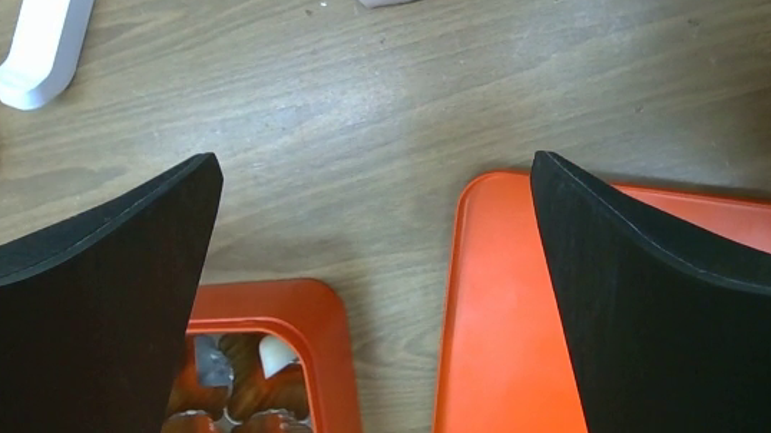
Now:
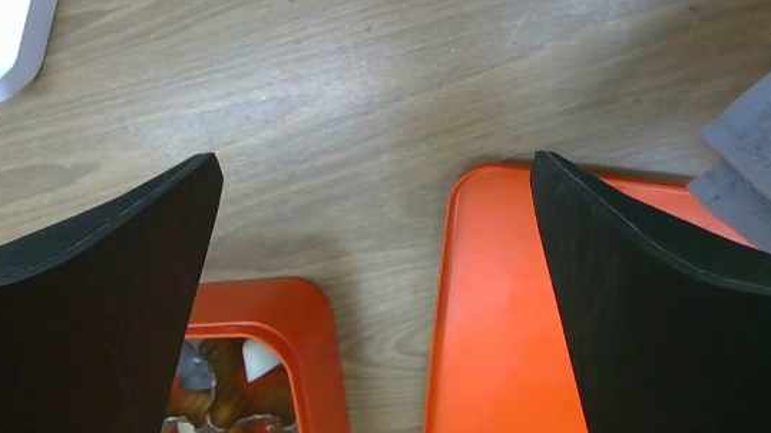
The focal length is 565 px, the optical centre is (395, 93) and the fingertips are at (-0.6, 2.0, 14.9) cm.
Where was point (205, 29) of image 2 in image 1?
[228, 41]
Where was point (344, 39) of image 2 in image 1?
[359, 50]
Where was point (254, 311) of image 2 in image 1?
[271, 310]
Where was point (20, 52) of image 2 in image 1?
[55, 61]
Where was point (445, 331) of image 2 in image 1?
[454, 333]
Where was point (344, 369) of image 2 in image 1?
[356, 368]
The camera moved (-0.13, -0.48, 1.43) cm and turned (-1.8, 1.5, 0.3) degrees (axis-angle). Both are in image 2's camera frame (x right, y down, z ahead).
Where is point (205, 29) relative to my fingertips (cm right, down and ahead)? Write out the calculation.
In image 1: (228, 41)
Lens distortion: small
With the camera's turn undone = (228, 41) rotated by (1.8, -1.5, -0.3) degrees = (211, 23)
Parallax in x = 211 - 205 = 6 px, too small to triangulate
Depth: about 29.6 cm
Right of the camera = (x - centre x) * depth / focal length = (205 - 395) * 29.6 / 565 = -10.0 cm
Down from the camera = (y - centre y) * depth / focal length = (29 - 93) * 29.6 / 565 = -3.4 cm
From the fingertips = (right, down, depth) - fingertips = (-10.0, -3.4, 29.6) - (-0.6, 2.0, 14.9) = (-9.4, -5.4, 14.7) cm
Between the fingers? no
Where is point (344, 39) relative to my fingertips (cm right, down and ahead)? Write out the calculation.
In image 1: (359, 50)
Lens distortion: small
With the camera's turn undone = (359, 50) rotated by (1.8, -1.5, -0.3) degrees = (344, 32)
Parallax in y = 32 - 39 = -7 px, too small to triangulate
Depth: about 28.5 cm
Right of the camera = (x - centre x) * depth / focal length = (344 - 395) * 28.5 / 565 = -2.6 cm
Down from the camera = (y - centre y) * depth / focal length = (39 - 93) * 28.5 / 565 = -2.7 cm
From the fingertips = (right, down, depth) - fingertips = (-2.6, -2.7, 28.5) - (-0.6, 2.0, 14.9) = (-2.0, -4.7, 13.6) cm
Between the fingers? no
